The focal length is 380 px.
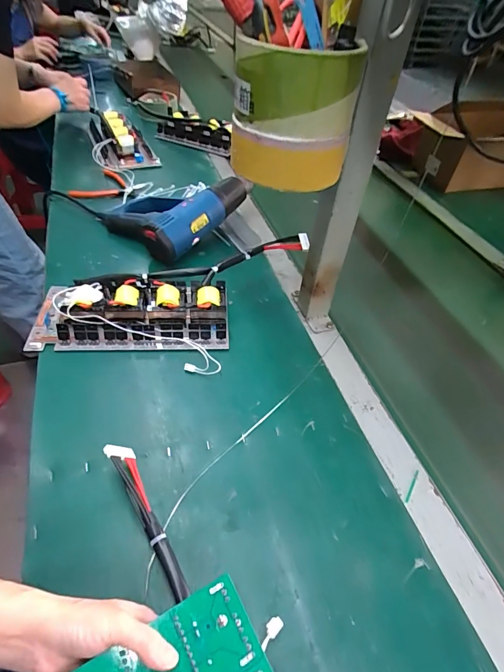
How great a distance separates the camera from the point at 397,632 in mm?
350

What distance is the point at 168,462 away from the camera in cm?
44.6

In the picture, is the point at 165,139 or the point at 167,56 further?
the point at 167,56

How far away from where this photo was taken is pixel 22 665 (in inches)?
10.55

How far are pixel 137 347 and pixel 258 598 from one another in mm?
345

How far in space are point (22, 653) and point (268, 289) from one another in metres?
0.53

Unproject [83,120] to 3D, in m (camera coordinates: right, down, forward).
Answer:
(-0.454, -0.583, 1.035)

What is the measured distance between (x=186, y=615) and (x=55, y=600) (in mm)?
99

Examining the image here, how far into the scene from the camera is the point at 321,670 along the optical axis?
0.33m

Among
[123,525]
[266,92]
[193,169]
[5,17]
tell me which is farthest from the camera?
[193,169]

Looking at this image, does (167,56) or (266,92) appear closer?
(266,92)

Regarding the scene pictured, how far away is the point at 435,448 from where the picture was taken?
65.0cm

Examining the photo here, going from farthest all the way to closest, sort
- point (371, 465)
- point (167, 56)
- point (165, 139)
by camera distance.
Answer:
point (167, 56)
point (165, 139)
point (371, 465)

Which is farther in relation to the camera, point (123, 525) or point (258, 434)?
point (258, 434)

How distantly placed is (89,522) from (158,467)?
0.282ft

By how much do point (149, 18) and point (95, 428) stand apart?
1271mm

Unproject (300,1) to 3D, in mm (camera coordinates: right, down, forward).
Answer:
(39, -266, 305)

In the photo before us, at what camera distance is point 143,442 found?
0.45 metres

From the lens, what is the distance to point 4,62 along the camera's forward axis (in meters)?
0.67

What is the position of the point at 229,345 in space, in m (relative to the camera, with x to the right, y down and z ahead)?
(-0.033, 0.014, 0.567)

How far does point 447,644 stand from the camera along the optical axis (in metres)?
0.34

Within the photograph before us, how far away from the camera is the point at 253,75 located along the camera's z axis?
345 millimetres
